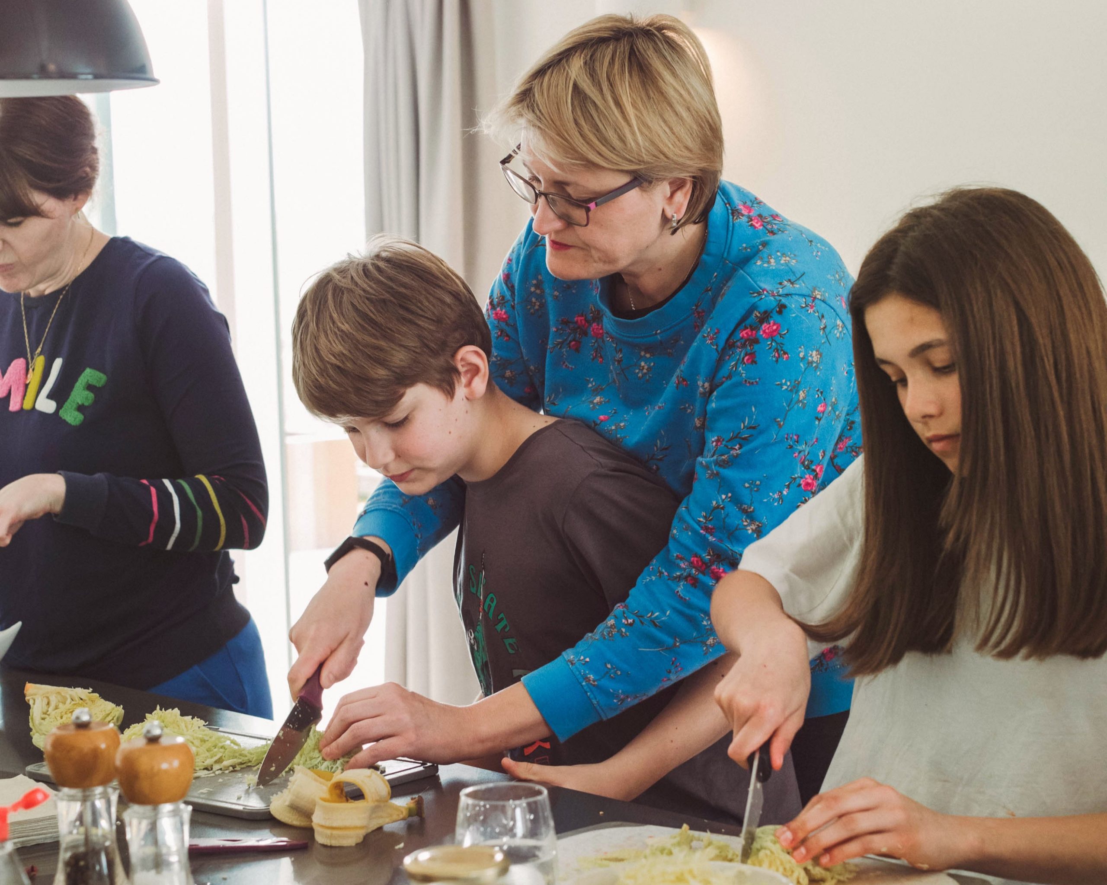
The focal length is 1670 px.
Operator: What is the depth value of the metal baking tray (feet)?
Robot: 5.0 feet
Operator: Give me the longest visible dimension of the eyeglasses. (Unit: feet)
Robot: 0.4 feet
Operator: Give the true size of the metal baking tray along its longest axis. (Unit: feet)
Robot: 1.2 feet
